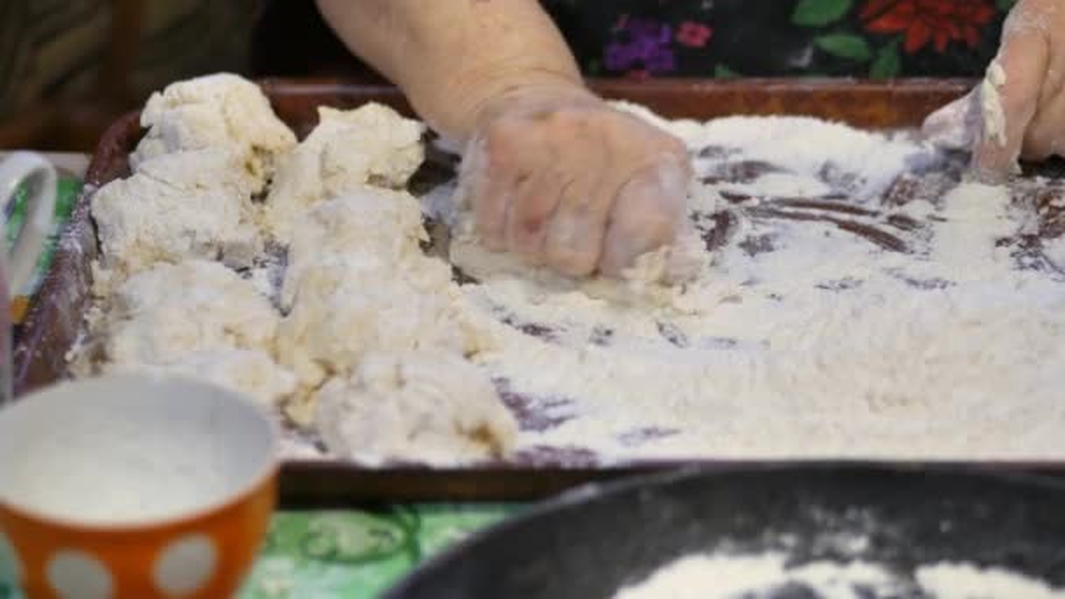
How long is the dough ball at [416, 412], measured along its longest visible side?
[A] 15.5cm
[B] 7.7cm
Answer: B
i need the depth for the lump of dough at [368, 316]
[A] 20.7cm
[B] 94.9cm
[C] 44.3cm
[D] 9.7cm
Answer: B
